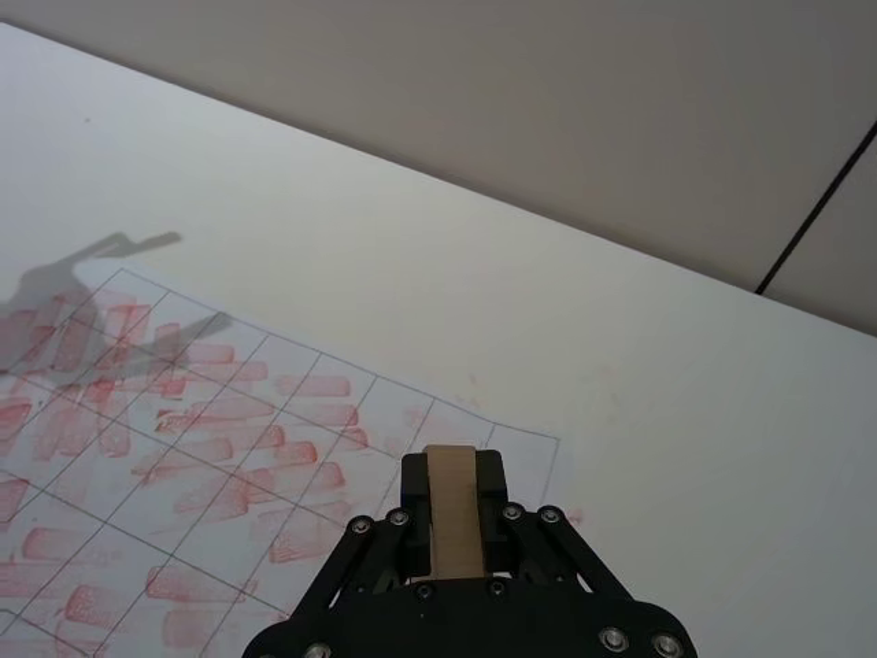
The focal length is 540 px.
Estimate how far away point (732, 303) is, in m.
0.35
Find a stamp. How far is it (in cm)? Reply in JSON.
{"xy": [452, 512], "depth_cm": 15.3}
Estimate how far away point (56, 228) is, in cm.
31.4
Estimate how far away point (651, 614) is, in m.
0.10
